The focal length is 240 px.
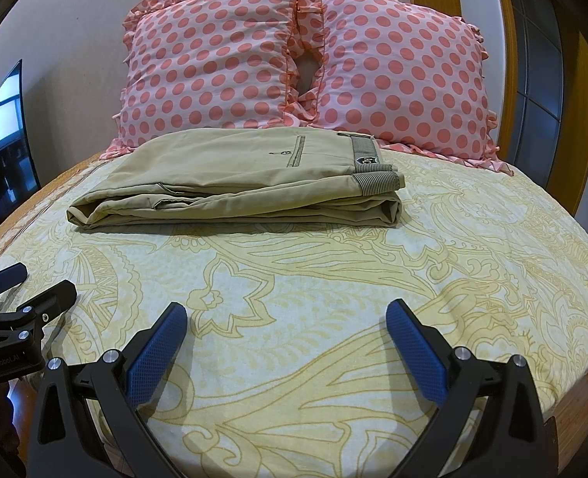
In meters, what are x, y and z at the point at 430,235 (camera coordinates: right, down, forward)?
(0.106, -0.003, 0.164)

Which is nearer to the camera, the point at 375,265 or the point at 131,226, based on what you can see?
the point at 375,265

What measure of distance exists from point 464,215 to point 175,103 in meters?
0.51

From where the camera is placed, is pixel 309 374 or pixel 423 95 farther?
pixel 423 95

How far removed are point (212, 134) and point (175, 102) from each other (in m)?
0.18

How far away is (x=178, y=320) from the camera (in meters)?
0.10

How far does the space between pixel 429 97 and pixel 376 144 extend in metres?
0.19

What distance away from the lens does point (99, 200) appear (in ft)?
0.56

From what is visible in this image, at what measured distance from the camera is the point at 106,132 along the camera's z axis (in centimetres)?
52.9

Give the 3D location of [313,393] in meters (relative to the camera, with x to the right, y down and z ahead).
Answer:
(0.008, 0.061, 0.080)

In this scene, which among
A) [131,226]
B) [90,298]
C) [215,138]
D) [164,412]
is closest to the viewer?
[164,412]

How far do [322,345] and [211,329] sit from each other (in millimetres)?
53

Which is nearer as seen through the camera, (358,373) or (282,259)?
(358,373)

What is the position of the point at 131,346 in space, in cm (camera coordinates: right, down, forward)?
(-5.9, 4.0, 6.6)

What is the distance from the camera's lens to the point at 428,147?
14.71 inches

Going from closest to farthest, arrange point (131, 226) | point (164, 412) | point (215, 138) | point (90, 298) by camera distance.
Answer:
point (164, 412) < point (90, 298) < point (131, 226) < point (215, 138)

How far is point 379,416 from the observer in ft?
0.23

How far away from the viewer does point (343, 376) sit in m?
0.09

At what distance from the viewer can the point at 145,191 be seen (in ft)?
0.53

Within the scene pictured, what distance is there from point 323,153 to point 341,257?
15.2cm

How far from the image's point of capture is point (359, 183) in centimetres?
16.1

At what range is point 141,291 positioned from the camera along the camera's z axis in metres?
0.12

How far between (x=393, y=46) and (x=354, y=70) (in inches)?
3.77
